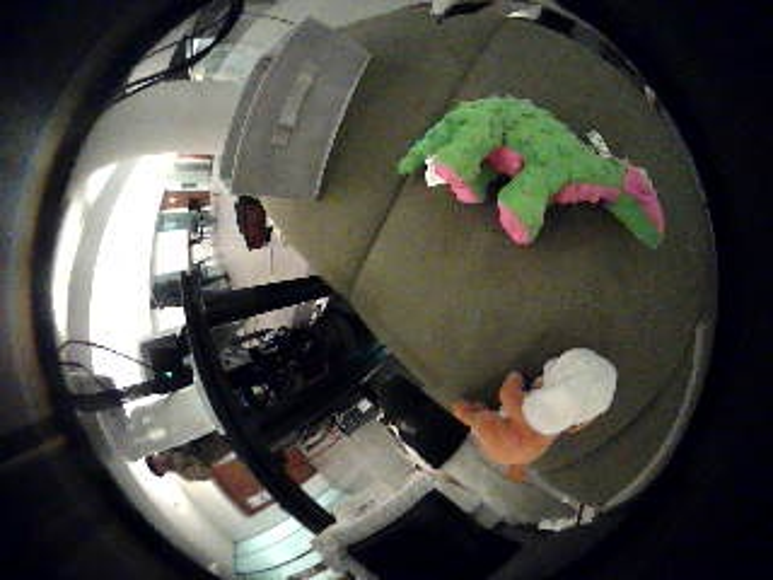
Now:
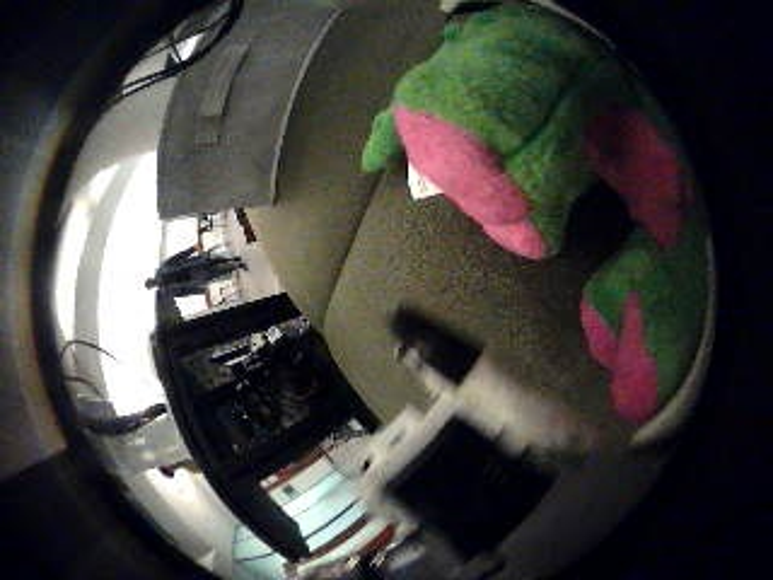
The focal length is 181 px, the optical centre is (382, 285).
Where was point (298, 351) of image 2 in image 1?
[307, 340]
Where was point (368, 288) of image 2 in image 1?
[397, 243]
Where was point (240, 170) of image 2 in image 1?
[299, 169]
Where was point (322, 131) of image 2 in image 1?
[364, 151]
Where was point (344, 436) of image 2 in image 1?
[349, 419]
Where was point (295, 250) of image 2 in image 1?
[335, 230]
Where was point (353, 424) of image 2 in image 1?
[362, 404]
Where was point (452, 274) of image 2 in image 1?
[446, 224]
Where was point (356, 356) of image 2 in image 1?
[384, 298]
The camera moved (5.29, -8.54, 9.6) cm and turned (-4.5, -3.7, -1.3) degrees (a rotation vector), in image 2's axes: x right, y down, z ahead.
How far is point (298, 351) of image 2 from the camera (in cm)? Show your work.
Same point in image 1: (307, 340)
Lens distortion: too large to triangulate
Depth by eye: about 59.0 cm
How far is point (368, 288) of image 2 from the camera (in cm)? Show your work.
Same point in image 1: (397, 243)
Lens distortion: small
Without the rotation = (397, 243) rotated by (4.5, 3.7, 1.3) degrees = (410, 228)
Shift in y = 228 - 288 = -60 px
Pixels from centre = 228 - 285 = -57 px
Depth = (focal length * move down - pixels from centre * move ahead) / shift = (181 * (-8.54) - (-57) * 9.6) / (-60) = (-1545.74 - (-547.2)) / (-60) = -998.54 / (-60) = 16.6 cm
